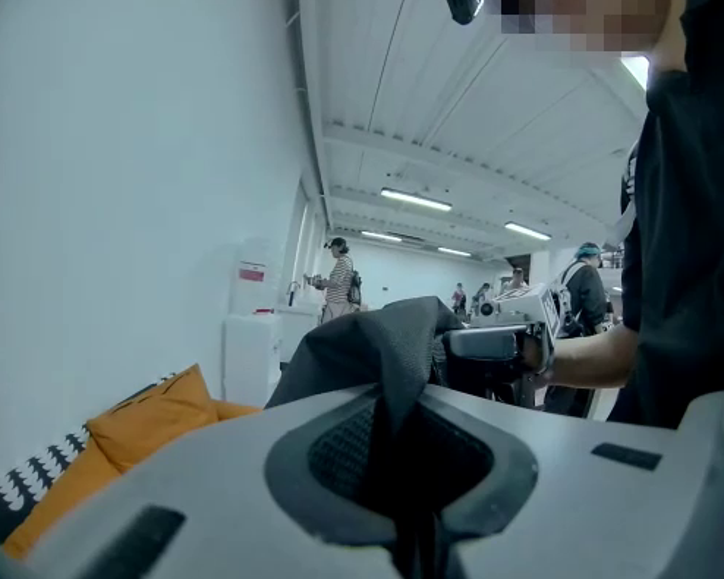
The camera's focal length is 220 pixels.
Operator: From where the camera stands, is point <375, 273> or point <314, 169> closer?
Robot: point <314, 169>
Operator: Identify whichever of point <377, 131> and point <579, 216> lies farther from the camera.
Robot: point <579, 216>
Operator: Based on this photo, what's the distance between point <579, 216> and point <370, 82>? I need it in feet. Just the number.
Robot: 12
Operator: Calculate the distance from point <261, 292> to point <469, 263>. I need it in feet. Just the number.
Robot: 15
Operator: Which object, point <261, 292> or point <469, 263>, has more distance to the camera?
Robot: point <469, 263>
Operator: Please compute the straight-line distance between point <314, 169> and point <375, 273>. I need it in feet. Just the number.
Robot: 8
